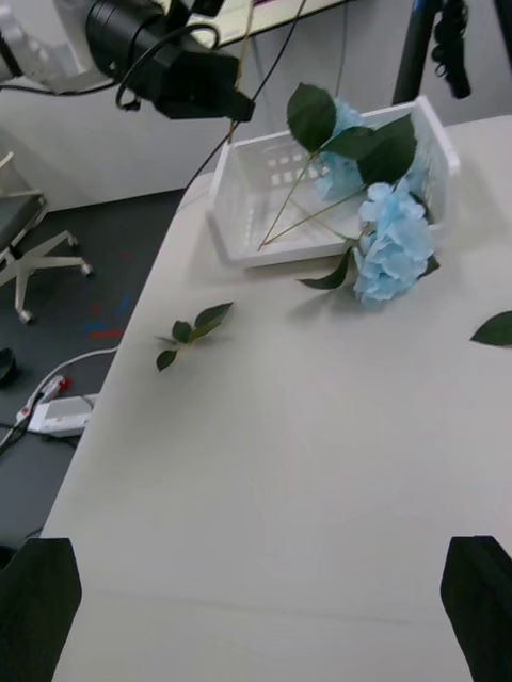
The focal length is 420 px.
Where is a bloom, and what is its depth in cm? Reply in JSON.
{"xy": [400, 245], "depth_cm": 53.6}
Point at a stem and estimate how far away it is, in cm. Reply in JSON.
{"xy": [309, 157], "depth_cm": 70.7}
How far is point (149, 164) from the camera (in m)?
2.451
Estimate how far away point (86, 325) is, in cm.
194.3
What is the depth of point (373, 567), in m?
0.377
